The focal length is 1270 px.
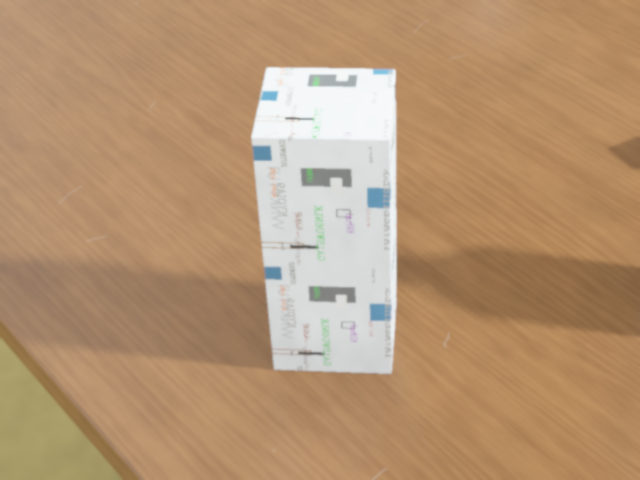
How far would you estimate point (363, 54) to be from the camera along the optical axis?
1109 mm

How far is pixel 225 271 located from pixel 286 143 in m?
0.218

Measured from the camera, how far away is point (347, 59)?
110.4 cm

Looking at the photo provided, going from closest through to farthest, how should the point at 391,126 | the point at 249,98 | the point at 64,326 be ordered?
1. the point at 391,126
2. the point at 64,326
3. the point at 249,98

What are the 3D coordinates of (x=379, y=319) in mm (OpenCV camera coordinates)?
(37, 50, 791)

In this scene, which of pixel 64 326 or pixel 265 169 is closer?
pixel 265 169

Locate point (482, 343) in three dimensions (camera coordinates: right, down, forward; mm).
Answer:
(108, 69, 841)

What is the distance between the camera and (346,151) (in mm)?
706

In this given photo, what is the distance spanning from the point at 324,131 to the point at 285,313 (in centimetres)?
14.1

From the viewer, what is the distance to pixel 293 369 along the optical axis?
828mm

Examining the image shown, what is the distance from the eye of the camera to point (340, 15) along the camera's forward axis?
116.0 cm

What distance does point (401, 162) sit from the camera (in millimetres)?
991

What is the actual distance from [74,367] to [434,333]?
0.240 m

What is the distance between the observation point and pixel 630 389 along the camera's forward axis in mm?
805

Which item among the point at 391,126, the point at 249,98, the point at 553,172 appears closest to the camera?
the point at 391,126

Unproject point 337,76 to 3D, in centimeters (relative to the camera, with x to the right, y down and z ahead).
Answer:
(1.0, -9.6, 74.6)

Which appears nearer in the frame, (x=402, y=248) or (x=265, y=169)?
(x=265, y=169)

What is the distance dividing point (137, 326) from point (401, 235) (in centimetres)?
20.3

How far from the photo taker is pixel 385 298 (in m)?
0.779

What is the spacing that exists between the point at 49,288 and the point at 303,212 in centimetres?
24.8

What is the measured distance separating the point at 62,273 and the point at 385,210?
288mm

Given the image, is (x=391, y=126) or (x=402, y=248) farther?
(x=402, y=248)

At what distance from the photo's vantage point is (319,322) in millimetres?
797
